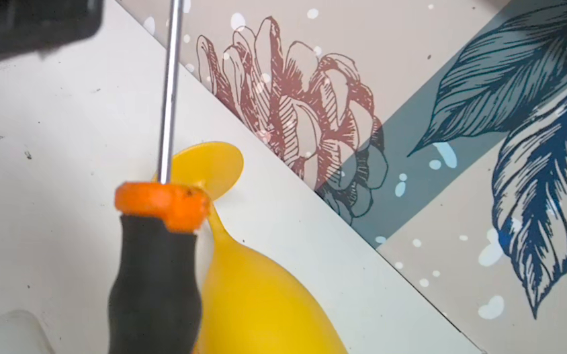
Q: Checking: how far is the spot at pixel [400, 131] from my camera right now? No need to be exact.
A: Approximately 0.53 m.
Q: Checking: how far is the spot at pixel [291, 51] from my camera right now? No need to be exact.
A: Approximately 0.53 m.
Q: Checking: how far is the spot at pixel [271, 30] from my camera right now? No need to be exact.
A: Approximately 0.52 m.
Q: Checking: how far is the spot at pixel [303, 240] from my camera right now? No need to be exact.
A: Approximately 0.45 m.
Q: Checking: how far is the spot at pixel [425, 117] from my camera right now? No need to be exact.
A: Approximately 0.52 m.
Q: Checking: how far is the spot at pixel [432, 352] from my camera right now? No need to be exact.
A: Approximately 0.48 m.
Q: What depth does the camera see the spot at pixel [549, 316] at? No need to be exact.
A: Approximately 0.55 m.
